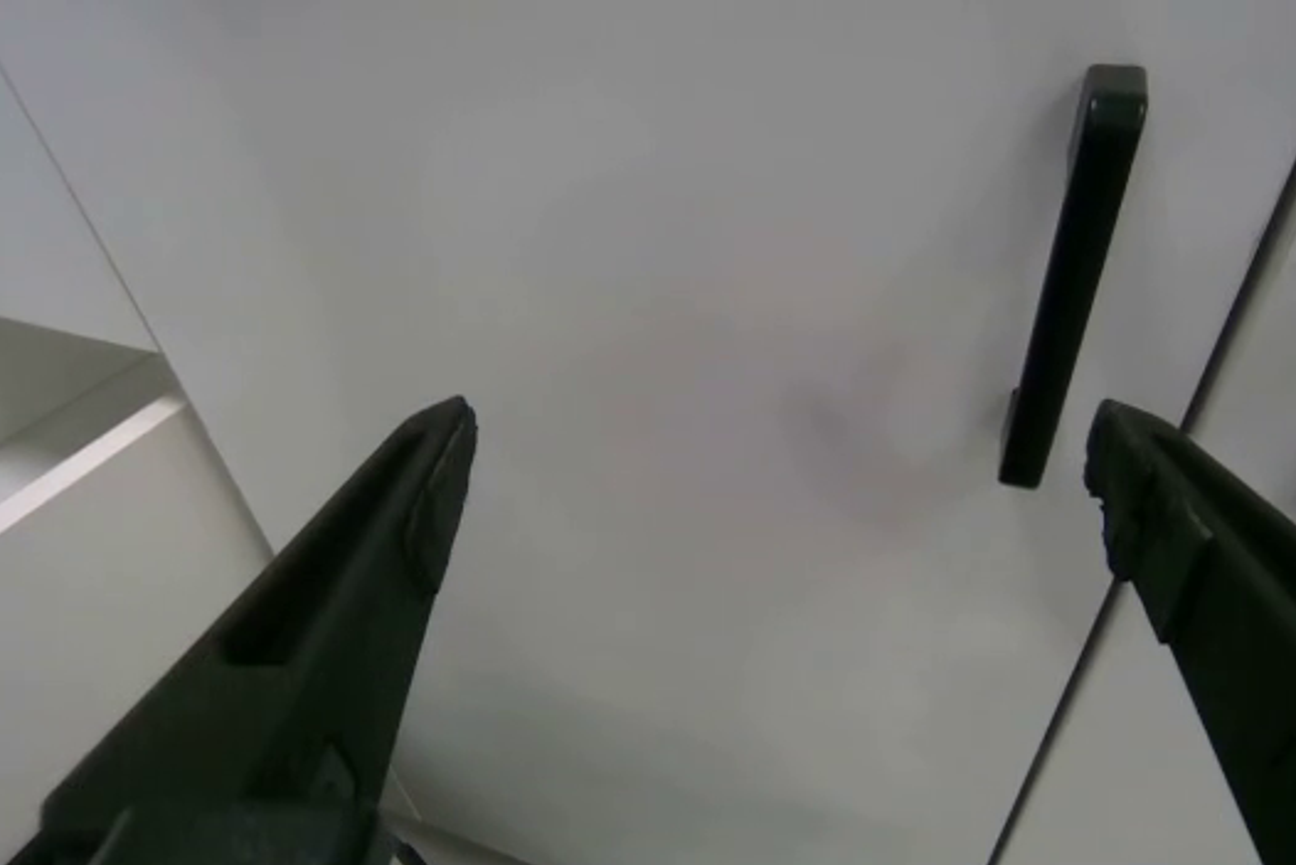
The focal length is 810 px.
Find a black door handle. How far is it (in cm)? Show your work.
Position in the image: (1073, 272)
Opposite edges: (1027, 486), (1121, 68)
Span in pixels = √((1121 - 1027)² + (486 - 68)²) = 428 px
True span ≈ 10.0 cm
Depth = focal length × true span / span in pixels = 810 × 10.0 / 428 = 18.9 cm
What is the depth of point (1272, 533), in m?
0.091
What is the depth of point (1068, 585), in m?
0.247
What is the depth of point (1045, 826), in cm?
32.3
